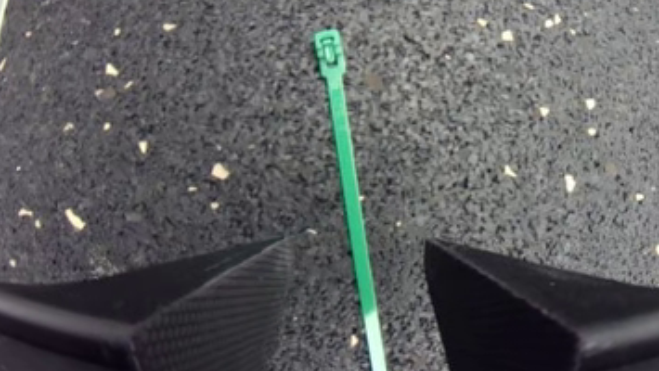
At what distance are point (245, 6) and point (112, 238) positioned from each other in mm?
95

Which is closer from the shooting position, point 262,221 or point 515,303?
point 515,303

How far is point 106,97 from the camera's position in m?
0.136

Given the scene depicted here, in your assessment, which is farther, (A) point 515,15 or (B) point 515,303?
(A) point 515,15

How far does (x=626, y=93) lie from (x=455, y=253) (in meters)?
0.109

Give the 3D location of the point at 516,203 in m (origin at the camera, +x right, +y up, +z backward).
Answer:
(0.065, -0.007, -0.137)

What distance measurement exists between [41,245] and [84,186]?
3.2 centimetres

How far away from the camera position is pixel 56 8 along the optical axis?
5.36 inches

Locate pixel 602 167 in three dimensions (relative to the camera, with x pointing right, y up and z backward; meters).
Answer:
(0.104, 0.004, -0.137)

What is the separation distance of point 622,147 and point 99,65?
0.204m

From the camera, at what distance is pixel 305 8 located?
137 millimetres

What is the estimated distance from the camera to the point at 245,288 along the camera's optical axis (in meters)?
0.095

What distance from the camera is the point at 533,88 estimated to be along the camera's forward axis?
0.137m

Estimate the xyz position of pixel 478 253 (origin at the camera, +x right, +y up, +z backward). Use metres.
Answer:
(0.037, -0.018, -0.101)

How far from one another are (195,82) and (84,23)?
57 millimetres

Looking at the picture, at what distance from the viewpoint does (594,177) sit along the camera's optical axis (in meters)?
0.137

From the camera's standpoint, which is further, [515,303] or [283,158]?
[283,158]

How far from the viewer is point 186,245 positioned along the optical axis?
5.34 inches

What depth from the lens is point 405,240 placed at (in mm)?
136

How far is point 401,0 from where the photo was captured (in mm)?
137

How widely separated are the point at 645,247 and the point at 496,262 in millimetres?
101
